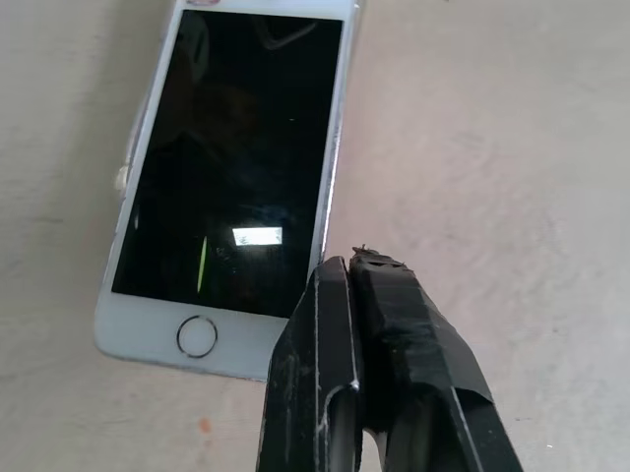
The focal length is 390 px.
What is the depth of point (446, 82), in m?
0.120
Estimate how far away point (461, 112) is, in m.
0.119
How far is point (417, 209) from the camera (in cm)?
11.5
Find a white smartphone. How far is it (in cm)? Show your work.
Pixel: (218, 248)
Edge pixels: (131, 156), (330, 199)
Size in pixels = √((330 − 131)² + (199 − 156)²) = 204 px
Real size ≈ 5.4 cm
Distance from the camera = focal length × real size / size in pixels = 390 × 5.4 / 204 = 10.3 cm
